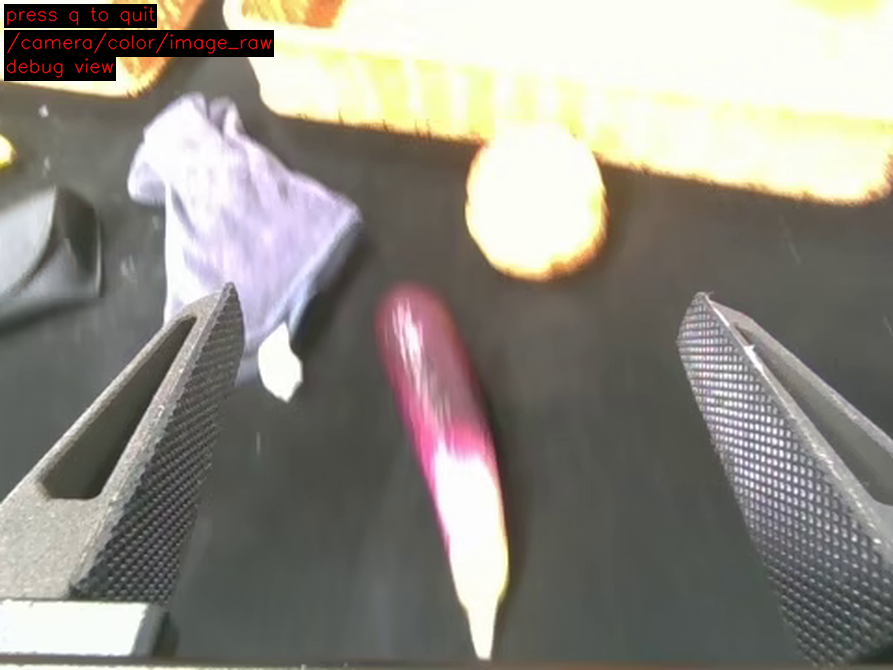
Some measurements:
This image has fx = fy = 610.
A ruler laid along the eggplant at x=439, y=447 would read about sixteen centimetres.
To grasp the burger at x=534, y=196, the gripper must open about eight centimetres.
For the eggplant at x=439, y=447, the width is three centimetres.
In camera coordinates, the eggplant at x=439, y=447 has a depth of twenty-eight centimetres.
